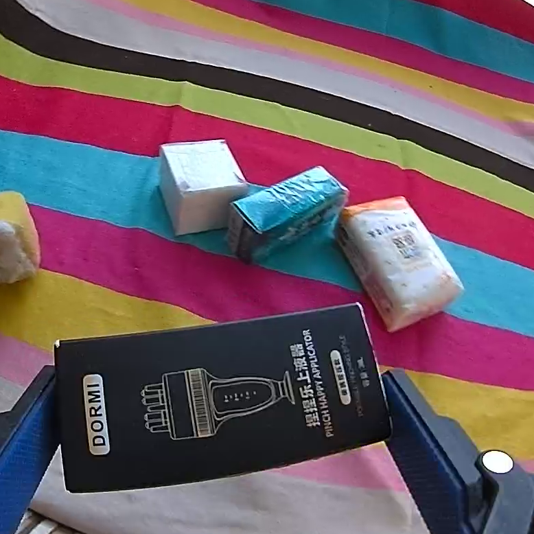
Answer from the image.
Please tell me the depth of the white-and-orange packet as seen from the camera.
A: 13 cm B: 7 cm C: 22 cm
C

Please tell me the depth of the teal carton as seen from the camera.
A: 22 cm B: 11 cm
A

Please tell me the depth of the black DORMI box located at column 223, row 402 as seen from the camera.
A: 5 cm B: 9 cm
B

Please tell me the depth of the white box located at column 199, row 186 as seen from the camera.
A: 36 cm B: 23 cm
B

Please tell me the depth of the striped cloth as seen from the camera.
A: 32 cm B: 21 cm C: 48 cm
A

